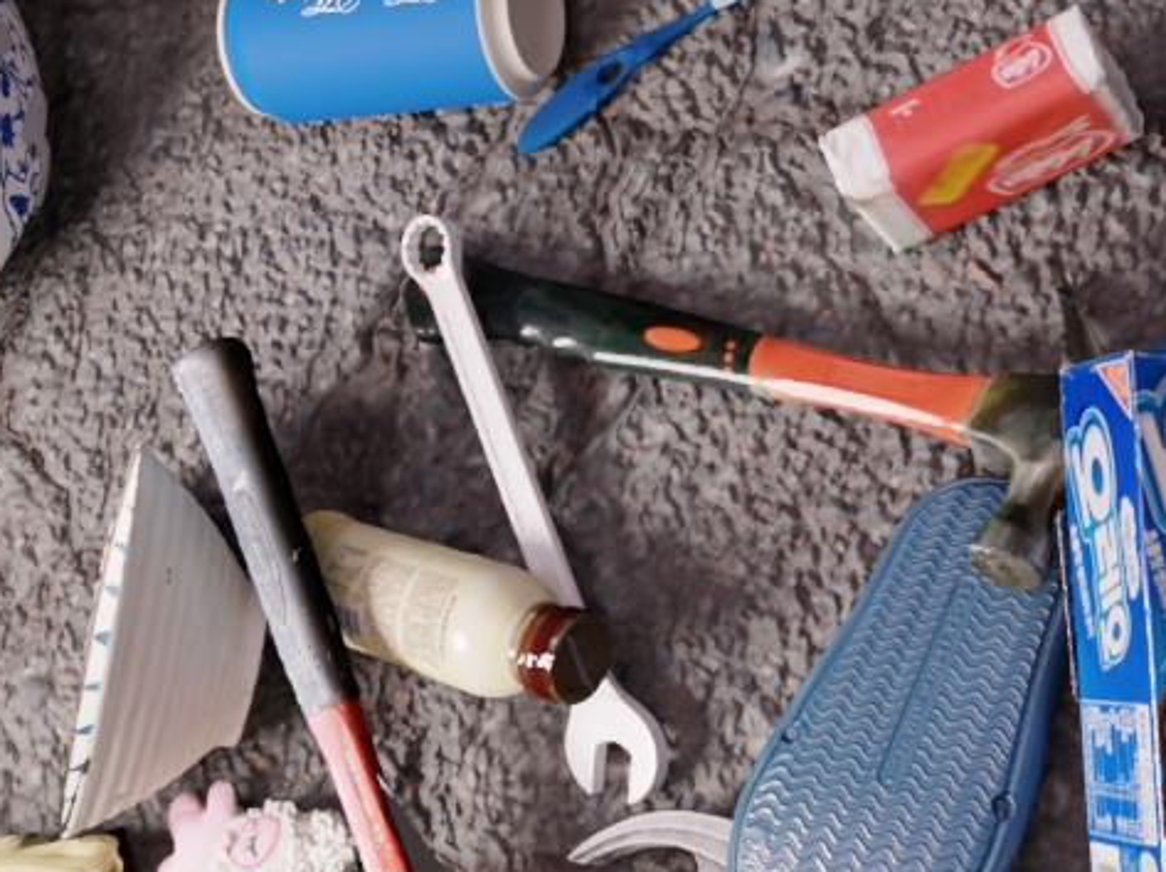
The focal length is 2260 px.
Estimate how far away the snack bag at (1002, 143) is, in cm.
89.9
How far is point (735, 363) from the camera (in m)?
0.93
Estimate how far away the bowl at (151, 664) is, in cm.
100.5
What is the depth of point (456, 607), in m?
0.93
